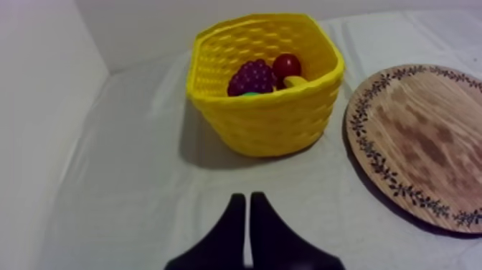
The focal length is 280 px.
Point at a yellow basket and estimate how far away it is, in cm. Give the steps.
Location: (268, 123)
Edge pixels: (187, 85), (339, 85)
Size in pixels = 339 - 187 = 152 px
True size: about 17.5 cm
Depth = focal length * true size / size in pixels = 280 * 17.5 / 152 = 32.2 cm
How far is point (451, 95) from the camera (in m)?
0.33
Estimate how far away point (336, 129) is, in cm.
35.5
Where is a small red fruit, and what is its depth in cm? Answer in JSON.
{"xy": [287, 64], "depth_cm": 43.4}
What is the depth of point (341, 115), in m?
0.37
